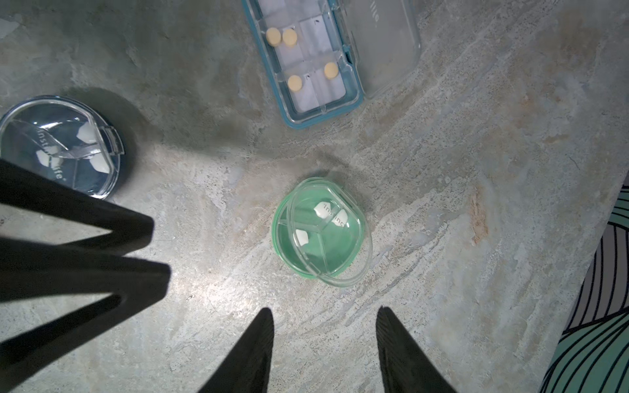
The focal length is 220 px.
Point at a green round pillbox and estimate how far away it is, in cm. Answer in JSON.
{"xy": [316, 234], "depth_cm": 18.6}
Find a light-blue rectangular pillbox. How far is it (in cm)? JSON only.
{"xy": [316, 67], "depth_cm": 18.2}
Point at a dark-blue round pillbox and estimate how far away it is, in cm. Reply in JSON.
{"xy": [61, 146], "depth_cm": 15.6}
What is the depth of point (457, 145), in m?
0.216
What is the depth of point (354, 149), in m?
0.201
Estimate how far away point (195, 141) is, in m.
0.179
